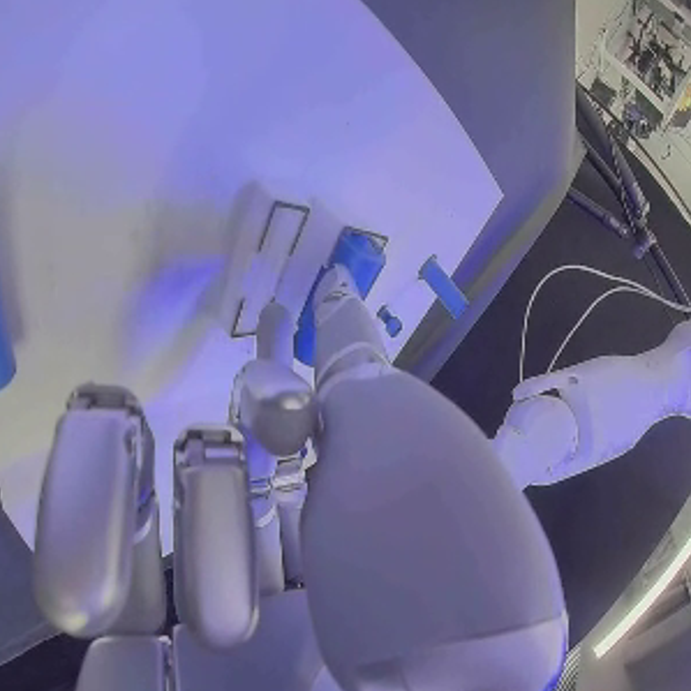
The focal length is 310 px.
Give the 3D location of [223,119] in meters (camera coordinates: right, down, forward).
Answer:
(-0.037, -0.058, 0.085)

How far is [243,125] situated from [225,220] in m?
0.029

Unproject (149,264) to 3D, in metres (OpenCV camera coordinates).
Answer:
(-0.068, -0.024, 0.095)

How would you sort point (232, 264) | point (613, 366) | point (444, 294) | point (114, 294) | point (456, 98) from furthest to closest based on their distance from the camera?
point (613, 366), point (444, 294), point (456, 98), point (232, 264), point (114, 294)

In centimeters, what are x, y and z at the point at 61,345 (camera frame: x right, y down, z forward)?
(-9.8, -0.4, 8.1)

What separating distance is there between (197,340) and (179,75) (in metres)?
0.092

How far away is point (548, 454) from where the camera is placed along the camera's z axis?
12.09 inches

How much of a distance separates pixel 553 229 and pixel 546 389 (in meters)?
0.415

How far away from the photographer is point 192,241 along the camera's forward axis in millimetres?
104

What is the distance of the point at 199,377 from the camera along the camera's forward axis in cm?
15.0

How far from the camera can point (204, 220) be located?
102mm

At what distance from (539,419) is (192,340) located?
1.161ft

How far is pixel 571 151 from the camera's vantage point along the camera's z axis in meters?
0.411

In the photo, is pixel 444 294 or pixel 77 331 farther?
pixel 444 294

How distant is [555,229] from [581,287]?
4.52 inches

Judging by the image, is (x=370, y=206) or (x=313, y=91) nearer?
(x=313, y=91)

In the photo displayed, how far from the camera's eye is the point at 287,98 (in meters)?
0.096

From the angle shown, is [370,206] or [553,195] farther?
[553,195]

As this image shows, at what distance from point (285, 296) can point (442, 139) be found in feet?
0.396

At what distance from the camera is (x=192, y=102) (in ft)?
0.247

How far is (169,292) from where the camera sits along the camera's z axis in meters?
0.109

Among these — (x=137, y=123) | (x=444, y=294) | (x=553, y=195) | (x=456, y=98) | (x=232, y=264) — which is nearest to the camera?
(x=137, y=123)

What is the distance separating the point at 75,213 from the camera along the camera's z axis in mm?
66
